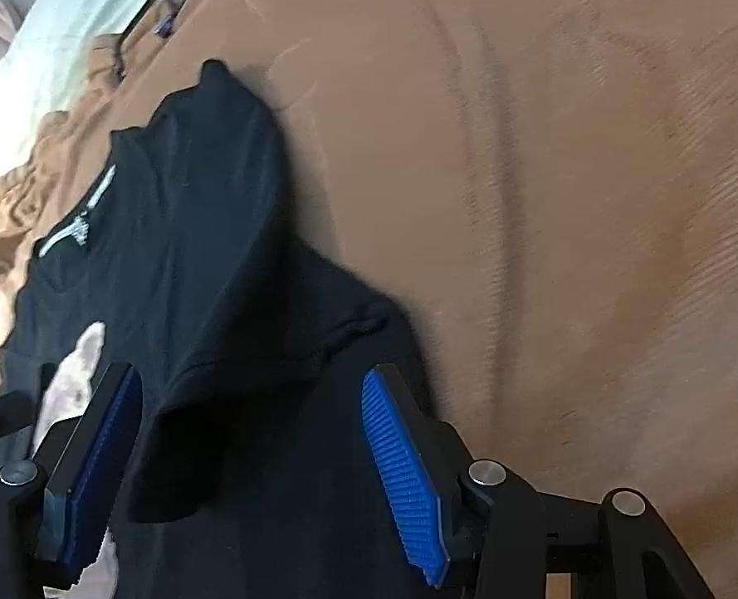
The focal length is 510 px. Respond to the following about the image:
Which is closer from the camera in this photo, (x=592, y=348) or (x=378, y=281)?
(x=592, y=348)

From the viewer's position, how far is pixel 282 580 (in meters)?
0.209

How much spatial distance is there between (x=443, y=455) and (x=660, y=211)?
146 millimetres

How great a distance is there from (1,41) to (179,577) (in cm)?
158.1

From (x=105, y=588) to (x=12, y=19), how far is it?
1387 mm

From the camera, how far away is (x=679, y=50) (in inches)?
7.43

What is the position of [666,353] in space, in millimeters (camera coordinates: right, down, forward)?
(102, 21, 158)

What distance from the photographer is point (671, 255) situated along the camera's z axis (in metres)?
0.170

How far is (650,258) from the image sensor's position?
0.176 meters

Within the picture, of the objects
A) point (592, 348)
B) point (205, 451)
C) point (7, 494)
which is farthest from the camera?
point (205, 451)

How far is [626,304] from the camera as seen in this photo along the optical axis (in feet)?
0.578

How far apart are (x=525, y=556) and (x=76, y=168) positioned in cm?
62.6

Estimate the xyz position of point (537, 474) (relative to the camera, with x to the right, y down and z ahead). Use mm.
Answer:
(61, 61, 172)

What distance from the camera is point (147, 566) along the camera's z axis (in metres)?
0.269

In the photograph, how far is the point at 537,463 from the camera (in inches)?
6.85

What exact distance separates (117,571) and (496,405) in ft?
0.872

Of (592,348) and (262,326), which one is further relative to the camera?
(262,326)

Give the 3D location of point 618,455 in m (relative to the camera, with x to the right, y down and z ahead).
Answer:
(0.085, 0.052, 0.155)

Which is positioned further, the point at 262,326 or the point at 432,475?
the point at 262,326

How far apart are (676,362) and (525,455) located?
62 millimetres

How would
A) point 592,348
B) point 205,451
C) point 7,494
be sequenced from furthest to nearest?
point 205,451
point 592,348
point 7,494

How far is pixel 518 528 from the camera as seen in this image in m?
0.073

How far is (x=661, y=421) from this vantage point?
0.490 feet
